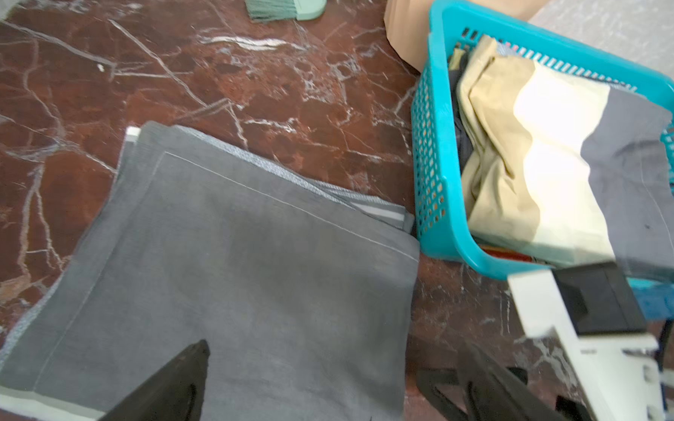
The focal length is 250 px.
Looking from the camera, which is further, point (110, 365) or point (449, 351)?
point (449, 351)

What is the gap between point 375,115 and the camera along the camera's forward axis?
1.064 ft

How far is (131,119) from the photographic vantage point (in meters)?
0.243

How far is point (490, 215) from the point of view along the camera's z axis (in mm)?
223

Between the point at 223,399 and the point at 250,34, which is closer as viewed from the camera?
the point at 223,399

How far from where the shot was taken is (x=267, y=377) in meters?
0.201

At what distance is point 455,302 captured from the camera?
27.0 centimetres

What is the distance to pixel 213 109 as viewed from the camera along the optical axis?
0.269m

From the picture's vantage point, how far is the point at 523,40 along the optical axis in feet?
0.877

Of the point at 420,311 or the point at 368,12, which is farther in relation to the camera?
the point at 368,12

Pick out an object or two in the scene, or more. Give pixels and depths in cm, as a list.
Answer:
- folded pillowcase (225, 243): 22.7 cm

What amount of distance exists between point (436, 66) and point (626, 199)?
298mm

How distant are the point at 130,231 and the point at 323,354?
0.628 feet

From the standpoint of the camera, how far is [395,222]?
272 millimetres

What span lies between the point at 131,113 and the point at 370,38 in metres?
0.314

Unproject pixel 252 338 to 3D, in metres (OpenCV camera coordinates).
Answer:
(-0.069, 0.099, 0.207)

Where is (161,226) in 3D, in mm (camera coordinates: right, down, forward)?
(-153, 13, 218)

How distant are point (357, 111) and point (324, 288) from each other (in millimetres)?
206
